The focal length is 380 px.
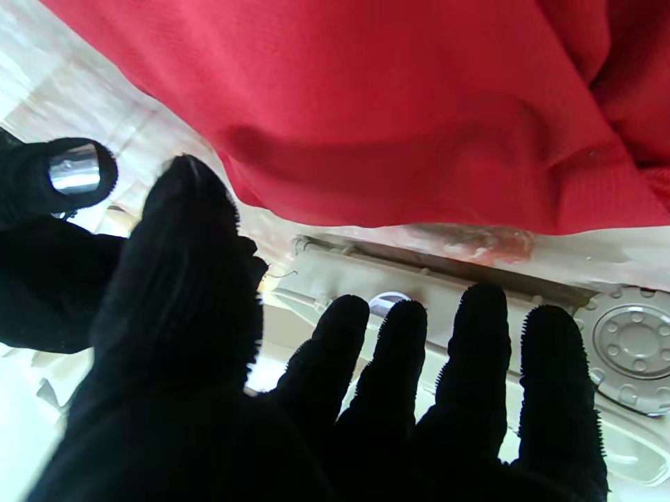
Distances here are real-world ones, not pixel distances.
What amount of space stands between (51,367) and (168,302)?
965 mm

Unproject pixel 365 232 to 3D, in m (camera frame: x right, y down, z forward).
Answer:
(0.022, -0.013, 0.275)

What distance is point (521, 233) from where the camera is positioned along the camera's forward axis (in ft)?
0.626

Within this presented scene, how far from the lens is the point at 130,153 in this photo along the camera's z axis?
38.1cm

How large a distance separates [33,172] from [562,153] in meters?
0.166

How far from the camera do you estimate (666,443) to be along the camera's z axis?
0.168 m

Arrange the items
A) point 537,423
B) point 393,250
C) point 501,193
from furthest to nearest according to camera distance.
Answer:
point 393,250
point 501,193
point 537,423

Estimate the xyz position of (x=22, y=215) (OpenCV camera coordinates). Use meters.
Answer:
(-0.106, -0.012, 0.126)

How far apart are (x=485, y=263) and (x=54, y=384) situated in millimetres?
887

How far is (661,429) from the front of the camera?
0.554ft

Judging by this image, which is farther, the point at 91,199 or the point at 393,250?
the point at 393,250

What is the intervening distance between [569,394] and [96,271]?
0.182 metres

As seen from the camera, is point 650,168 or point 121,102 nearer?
point 650,168

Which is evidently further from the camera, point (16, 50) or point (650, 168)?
point (16, 50)

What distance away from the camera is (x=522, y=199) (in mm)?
135

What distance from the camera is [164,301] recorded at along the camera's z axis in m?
0.061

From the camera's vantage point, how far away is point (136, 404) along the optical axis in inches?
2.11

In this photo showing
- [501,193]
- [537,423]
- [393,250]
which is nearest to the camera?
[537,423]

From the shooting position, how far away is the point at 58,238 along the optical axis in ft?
0.523

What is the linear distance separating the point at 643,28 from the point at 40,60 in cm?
37.3

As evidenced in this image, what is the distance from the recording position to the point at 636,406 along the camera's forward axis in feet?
0.553

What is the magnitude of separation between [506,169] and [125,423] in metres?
0.128

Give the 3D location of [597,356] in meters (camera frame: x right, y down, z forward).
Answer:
(0.123, 0.050, 0.179)
